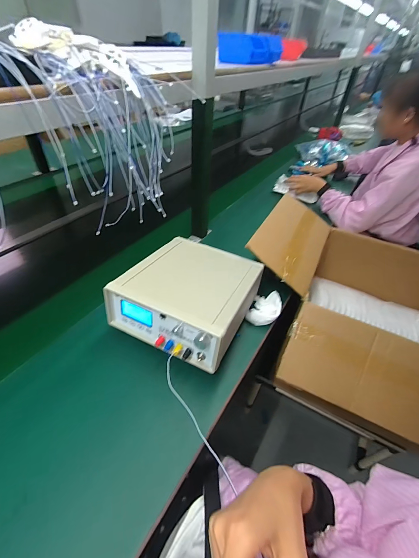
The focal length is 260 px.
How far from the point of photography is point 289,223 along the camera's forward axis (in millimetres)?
767

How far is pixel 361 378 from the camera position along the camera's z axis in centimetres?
67.1

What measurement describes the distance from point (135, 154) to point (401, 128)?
96.9 centimetres

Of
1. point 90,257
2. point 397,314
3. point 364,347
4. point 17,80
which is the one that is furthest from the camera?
point 90,257

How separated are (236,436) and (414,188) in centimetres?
116.9

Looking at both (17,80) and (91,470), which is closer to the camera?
(17,80)

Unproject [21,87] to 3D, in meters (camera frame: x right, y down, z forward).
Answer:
(-0.248, -0.253, 0.344)

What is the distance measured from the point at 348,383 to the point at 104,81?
862 mm

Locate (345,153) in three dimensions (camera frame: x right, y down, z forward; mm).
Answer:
(725, -674, 1395)

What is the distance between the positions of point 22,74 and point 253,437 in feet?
4.349

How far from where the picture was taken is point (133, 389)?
56.4cm

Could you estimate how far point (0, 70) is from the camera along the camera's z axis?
33.0 cm

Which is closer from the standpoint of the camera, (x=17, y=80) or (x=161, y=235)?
(x=17, y=80)

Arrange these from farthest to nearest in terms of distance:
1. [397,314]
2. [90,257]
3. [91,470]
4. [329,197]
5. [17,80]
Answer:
1. [90,257]
2. [329,197]
3. [397,314]
4. [91,470]
5. [17,80]

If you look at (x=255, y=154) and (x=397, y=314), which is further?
(x=255, y=154)

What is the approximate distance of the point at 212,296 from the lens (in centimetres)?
53.2

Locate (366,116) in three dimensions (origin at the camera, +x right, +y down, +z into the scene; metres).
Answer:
(1.329, -1.376, 2.206)

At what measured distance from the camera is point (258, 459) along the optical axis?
1.100 meters

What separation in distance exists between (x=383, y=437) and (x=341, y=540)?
665 millimetres

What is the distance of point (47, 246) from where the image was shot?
1.450 m

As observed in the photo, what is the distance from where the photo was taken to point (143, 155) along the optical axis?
0.521m

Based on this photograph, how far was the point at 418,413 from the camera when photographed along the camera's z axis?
0.725 meters

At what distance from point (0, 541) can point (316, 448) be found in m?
1.065
